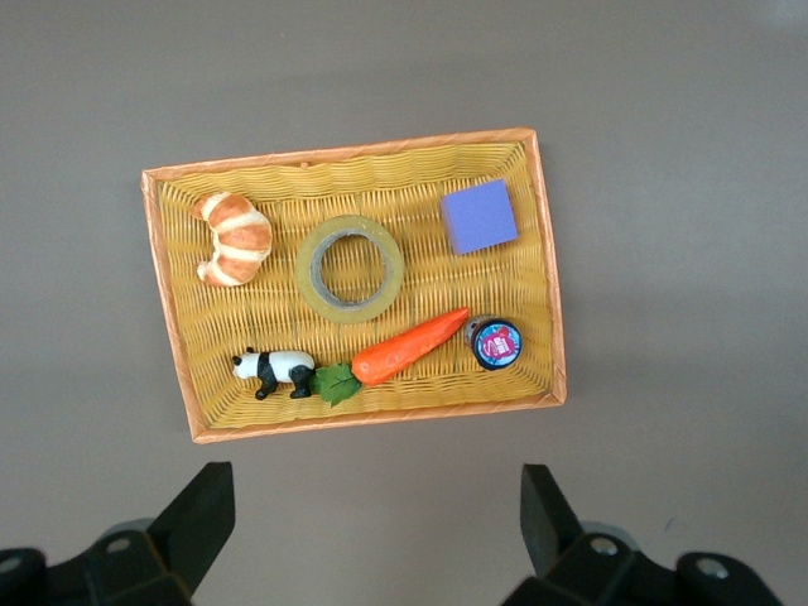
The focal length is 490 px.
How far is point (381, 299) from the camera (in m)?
0.51
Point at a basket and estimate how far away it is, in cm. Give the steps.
Pixel: (394, 182)
Edges: (163, 307), (554, 264)
Apparent size = √((554 − 163)² + (307 − 264)²) = 393 px
True size ≈ 39.5 cm
Distance from the camera = focal length × true size ÷ apparent size = 490 × 39.5 ÷ 393 = 49.2 cm
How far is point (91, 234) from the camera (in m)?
0.55
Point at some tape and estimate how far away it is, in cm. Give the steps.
Pixel: (337, 309)
Edges: (317, 226), (381, 312)
Apparent size = √((381 − 317)² + (312 − 226)²) = 107 px
True size ≈ 10.9 cm
Distance from the camera = focal length × true size ÷ apparent size = 490 × 10.9 ÷ 107 = 49.9 cm
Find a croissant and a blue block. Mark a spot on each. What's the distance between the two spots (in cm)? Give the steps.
Croissant: pixel (243, 230), depth ≈ 49.6 cm
Blue block: pixel (477, 213), depth ≈ 48.2 cm
Gap in the image plane ≈ 23.7 cm
Depth gap = 49.6 − 48.2 = 1.4 cm
Distance = √(gap in the image plane² + depth gap²) = √(23.7² + 1.4²) = 23.7 cm
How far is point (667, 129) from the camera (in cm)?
53.8
